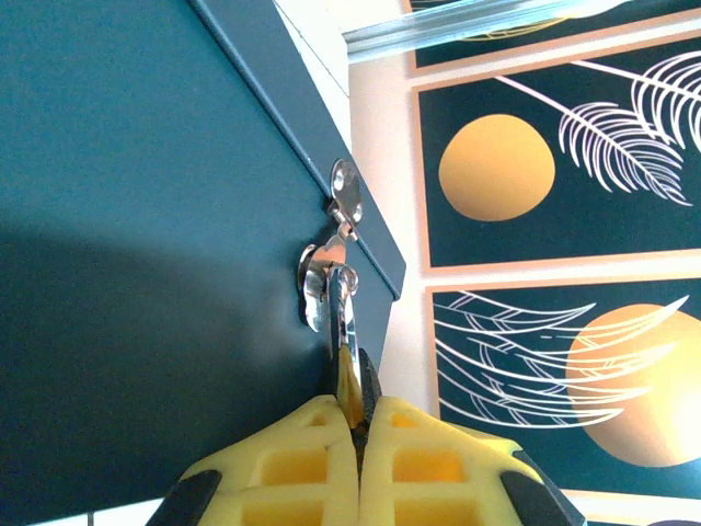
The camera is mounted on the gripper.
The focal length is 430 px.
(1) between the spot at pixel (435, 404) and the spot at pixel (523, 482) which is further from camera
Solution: The spot at pixel (435, 404) sits farther back.
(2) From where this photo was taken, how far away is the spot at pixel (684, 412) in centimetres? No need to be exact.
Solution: Close to 61 cm.
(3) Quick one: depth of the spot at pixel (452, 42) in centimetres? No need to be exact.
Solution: Depth: 74 cm.
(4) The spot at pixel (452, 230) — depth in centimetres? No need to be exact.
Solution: Around 72 cm.
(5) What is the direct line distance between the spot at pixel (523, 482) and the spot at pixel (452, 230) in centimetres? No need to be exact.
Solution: They're about 68 cm apart.
